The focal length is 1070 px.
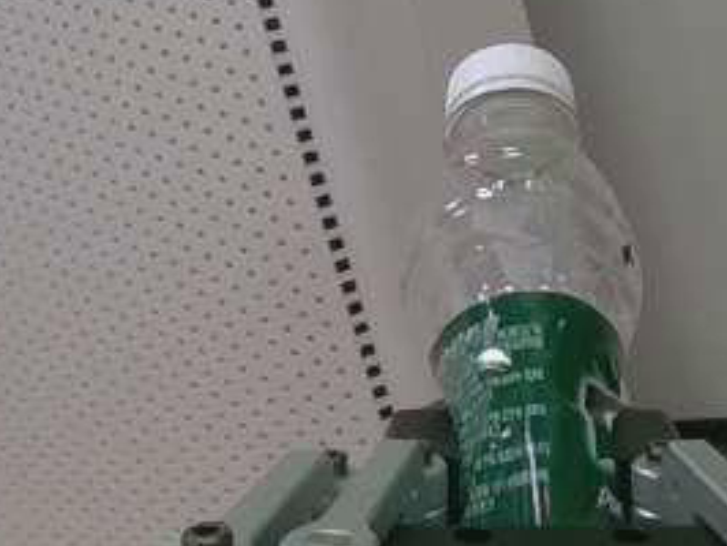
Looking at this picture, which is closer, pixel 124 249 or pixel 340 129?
pixel 340 129

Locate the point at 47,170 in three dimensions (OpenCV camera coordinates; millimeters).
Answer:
(-225, -75, 791)

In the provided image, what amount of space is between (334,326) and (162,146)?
16.8 centimetres

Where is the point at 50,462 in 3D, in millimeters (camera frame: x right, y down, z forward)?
(-249, 151, 902)

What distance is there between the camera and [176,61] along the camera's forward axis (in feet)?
2.25

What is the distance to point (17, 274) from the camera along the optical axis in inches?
33.52

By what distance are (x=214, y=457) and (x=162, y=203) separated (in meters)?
0.18

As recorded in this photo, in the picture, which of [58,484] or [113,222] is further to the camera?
[58,484]

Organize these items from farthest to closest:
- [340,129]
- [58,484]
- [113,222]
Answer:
[58,484] → [113,222] → [340,129]

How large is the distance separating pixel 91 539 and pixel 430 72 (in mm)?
472

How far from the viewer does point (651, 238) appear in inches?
41.58

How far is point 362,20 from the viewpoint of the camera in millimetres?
662

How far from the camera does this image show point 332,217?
65.9cm

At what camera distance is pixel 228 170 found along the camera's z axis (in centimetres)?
68.9

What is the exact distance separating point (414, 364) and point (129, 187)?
0.771 feet

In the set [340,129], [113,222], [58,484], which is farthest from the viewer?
[58,484]

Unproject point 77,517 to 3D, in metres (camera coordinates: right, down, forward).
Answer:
(-0.226, 0.194, 0.901)

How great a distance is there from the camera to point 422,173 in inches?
27.14

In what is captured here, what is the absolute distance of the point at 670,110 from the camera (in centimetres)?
100.8

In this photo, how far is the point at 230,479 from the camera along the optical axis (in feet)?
2.54

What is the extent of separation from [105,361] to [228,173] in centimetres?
20.9

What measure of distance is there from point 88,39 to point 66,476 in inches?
14.26
